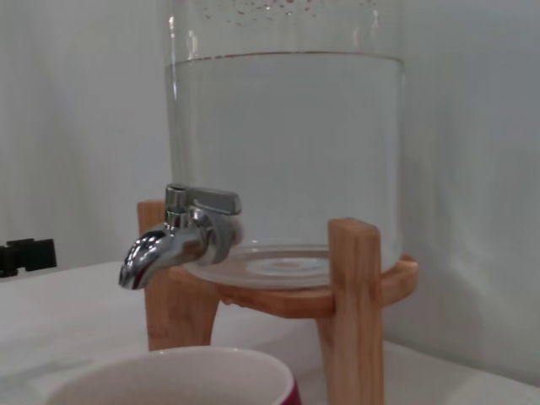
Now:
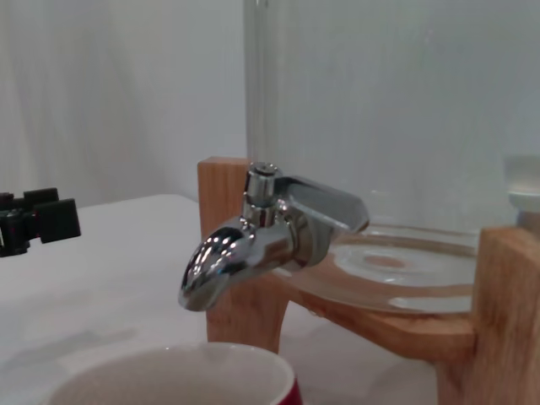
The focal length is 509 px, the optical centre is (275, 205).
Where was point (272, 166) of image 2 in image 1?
[184, 184]
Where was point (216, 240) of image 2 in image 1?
[144, 239]
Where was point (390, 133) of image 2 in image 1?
[278, 169]
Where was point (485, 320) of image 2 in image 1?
[336, 283]
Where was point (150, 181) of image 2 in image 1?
[102, 252]
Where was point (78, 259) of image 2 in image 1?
[34, 314]
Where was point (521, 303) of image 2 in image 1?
[350, 261]
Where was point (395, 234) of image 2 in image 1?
[293, 249]
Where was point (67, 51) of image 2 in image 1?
[26, 139]
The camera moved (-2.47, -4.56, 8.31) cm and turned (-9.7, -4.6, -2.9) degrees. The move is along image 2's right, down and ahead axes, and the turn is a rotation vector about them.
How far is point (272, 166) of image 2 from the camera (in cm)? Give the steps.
Match in image 1: (184, 184)
Lens distortion: small
With the camera's turn undone = (184, 184) rotated by (9.7, 4.6, 2.9) degrees = (228, 93)
Disparity in y = 93 - 166 = -73 px
Pixels from centre = 93 - 205 = -112 px
Depth = (focal length * move down - pixels from centre * move ahead) / disparity = (509 * (-4.56) - (-112) * 8.31) / (-73) = (-2321.04 - (-930.72)) / (-73) = -1390.32 / (-73) = 19.0 cm
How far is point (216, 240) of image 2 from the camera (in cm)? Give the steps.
Match in image 1: (144, 239)
Lens distortion: small
With the camera's turn undone = (144, 239) rotated by (9.7, 4.6, 2.9) degrees = (187, 147)
Disparity in y = 147 - 240 = -93 px
Pixels from centre = 147 - 205 = -58 px
Depth = (focal length * move down - pixels from centre * move ahead) / disparity = (509 * (-4.56) - (-58) * 8.31) / (-93) = (-2321.04 - (-481.98)) / (-93) = -1839.06 / (-93) = 19.8 cm
